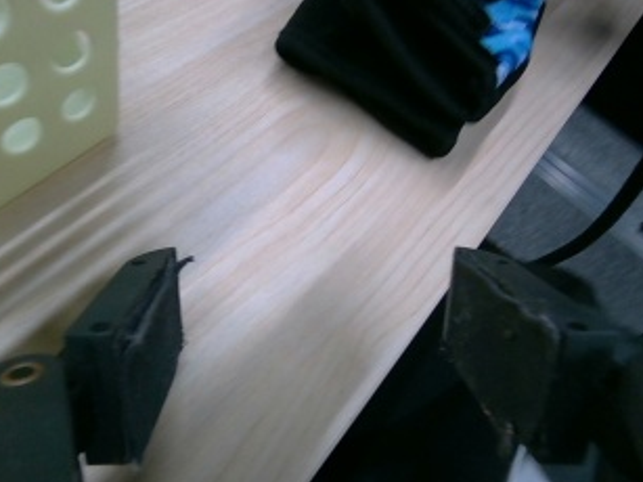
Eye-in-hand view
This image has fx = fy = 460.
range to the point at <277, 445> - 10.4cm
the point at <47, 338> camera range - 9.7cm
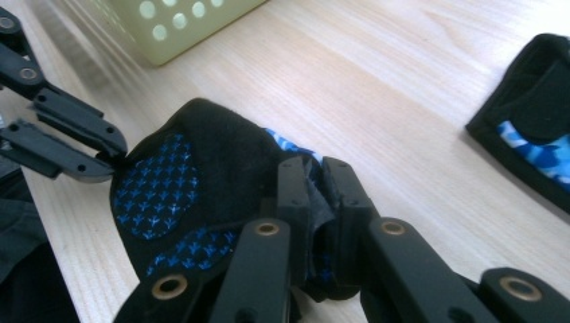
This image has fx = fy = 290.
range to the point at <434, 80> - 16.7cm
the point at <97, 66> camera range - 21.2cm
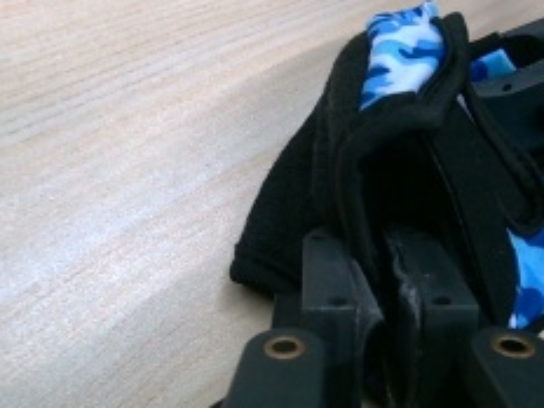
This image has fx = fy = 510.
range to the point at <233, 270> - 10.7cm
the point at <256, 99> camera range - 14.3cm
